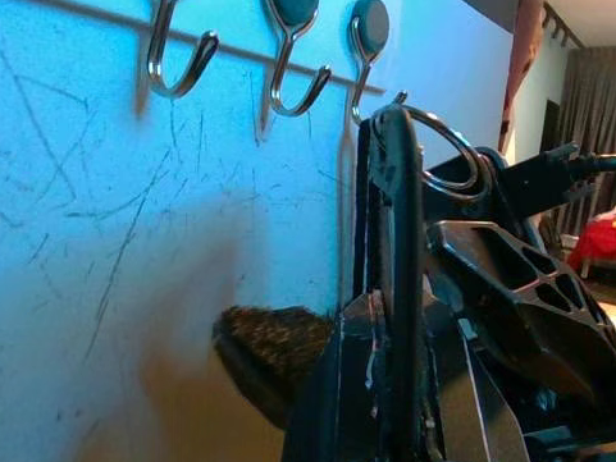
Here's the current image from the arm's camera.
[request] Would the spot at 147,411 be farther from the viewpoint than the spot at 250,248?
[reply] no
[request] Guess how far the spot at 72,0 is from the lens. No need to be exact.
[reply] 11 centimetres
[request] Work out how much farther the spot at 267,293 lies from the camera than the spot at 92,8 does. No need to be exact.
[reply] 6 centimetres
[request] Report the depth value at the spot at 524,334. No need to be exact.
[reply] 10 centimetres
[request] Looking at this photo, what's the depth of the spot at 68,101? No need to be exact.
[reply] 11 centimetres
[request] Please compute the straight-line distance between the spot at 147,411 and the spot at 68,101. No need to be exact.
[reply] 8 centimetres
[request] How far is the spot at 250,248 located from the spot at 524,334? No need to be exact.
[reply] 9 centimetres
